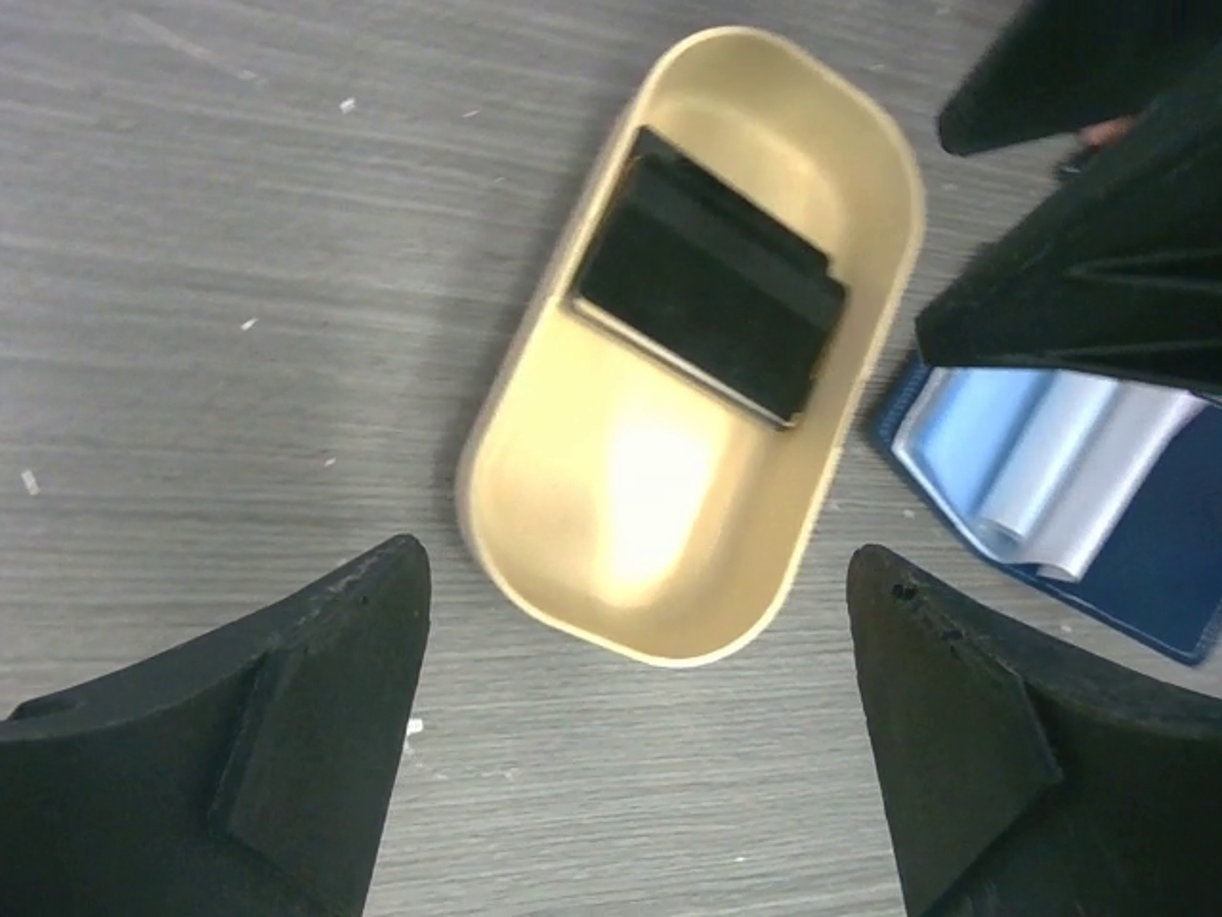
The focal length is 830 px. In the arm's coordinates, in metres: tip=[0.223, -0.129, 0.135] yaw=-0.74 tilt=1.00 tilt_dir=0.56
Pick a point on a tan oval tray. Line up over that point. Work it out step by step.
Tan oval tray: at (640, 497)
Where the gripper would land: (498, 545)
Error right in the picture ≈ 0.048 m
Error up in the picture ≈ 0.016 m
Picture right, in the arm's axes = (cos(yaw), sin(yaw)) = (cos(-0.74), sin(-0.74)) = (0.738, -0.674)
Picture up, in the arm's axes = (-sin(yaw), cos(yaw)) = (0.674, 0.738)
Move = error right · picture right + error up · picture up = 0.048 · (0.738, -0.674) + 0.016 · (0.674, 0.738) = (0.046, -0.021) m
New position = tip + move = (0.223, -0.129) + (0.046, -0.021) = (0.269, -0.150) m
Length of the move = √(0.046² + (-0.021)²) = 0.051 m
Lined up already (within 0.02 m)? 0.051 ≥ 0.02, so no
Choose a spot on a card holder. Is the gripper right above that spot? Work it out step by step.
Card holder: at (1213, 530)
Where the gripper would land: (498, 545)
Error right in the picture ≈ 0.245 m
Error up in the picture ≈ 0.004 m
Picture right, in the arm's axes = (cos(yaw), sin(yaw)) = (cos(-0.74), sin(-0.74)) = (0.738, -0.674)
Picture up, in the arm's axes = (-sin(yaw), cos(yaw)) = (0.674, 0.738)
Move = error right · picture right + error up · picture up = 0.245 · (0.738, -0.674) + 0.004 · (0.674, 0.738) = (0.184, -0.162) m
New position = tip + move = (0.223, -0.129) + (0.184, -0.162) = (0.407, -0.291) m
Length of the move = √(0.184² + (-0.162)²) = 0.245 m
Lined up (within 0.02 m)? 0.245 ≥ 0.02, so no
